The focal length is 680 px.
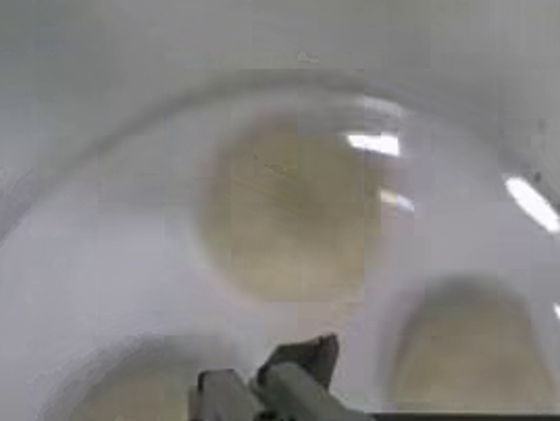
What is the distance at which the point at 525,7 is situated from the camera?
34.1 centimetres

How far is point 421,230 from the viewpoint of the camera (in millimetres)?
327

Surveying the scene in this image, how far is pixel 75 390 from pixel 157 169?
3.80 inches

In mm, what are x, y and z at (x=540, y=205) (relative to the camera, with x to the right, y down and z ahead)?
(133, -2, 332)

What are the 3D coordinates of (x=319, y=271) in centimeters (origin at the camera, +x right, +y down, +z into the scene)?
(1.9, 2.8, 32.1)

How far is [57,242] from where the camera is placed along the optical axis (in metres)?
0.311

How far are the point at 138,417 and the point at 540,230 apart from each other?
0.205 m

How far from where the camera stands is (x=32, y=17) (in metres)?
0.318

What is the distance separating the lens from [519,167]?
0.333 meters

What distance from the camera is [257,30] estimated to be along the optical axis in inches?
12.74

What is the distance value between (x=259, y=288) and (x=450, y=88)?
134 millimetres

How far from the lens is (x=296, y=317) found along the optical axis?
318mm

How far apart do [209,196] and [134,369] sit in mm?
79

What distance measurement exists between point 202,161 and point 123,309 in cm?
7.1

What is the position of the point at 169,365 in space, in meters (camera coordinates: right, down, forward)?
(-0.045, 0.066, 0.311)

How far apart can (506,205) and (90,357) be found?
20.1cm

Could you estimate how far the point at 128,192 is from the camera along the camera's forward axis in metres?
0.316

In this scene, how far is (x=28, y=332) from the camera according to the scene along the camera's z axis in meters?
0.307
